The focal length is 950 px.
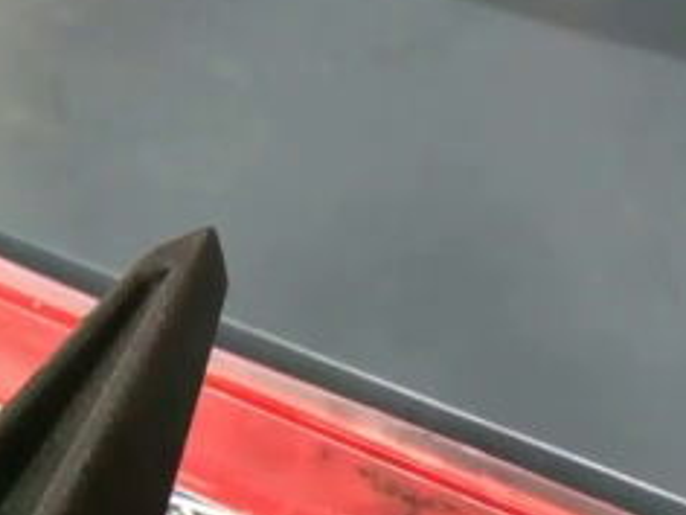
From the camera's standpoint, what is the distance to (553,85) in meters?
0.29

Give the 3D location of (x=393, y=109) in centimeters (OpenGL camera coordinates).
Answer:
(1.6, 4.5, -29.4)

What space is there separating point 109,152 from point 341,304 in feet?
0.29

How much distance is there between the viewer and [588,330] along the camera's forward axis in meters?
0.24

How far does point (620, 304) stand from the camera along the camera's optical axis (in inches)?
9.67

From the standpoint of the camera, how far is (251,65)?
0.31 meters

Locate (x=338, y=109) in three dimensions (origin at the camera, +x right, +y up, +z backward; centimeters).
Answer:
(0.0, 4.5, -29.6)

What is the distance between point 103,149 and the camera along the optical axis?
0.972 ft

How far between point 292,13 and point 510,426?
16.3cm

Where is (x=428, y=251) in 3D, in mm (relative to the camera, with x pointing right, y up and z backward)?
(24, 2, -262)

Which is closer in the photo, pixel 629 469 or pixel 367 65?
pixel 629 469

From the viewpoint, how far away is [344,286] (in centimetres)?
25.9

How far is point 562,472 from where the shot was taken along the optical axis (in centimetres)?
22.3

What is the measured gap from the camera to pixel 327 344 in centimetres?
24.8

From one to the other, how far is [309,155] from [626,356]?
110 millimetres

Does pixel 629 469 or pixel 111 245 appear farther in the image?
pixel 111 245

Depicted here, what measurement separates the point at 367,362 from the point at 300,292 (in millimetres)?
29

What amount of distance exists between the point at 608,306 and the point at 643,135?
6.4cm

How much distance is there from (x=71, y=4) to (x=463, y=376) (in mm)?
189

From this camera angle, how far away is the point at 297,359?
248mm

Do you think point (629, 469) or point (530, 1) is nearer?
point (629, 469)
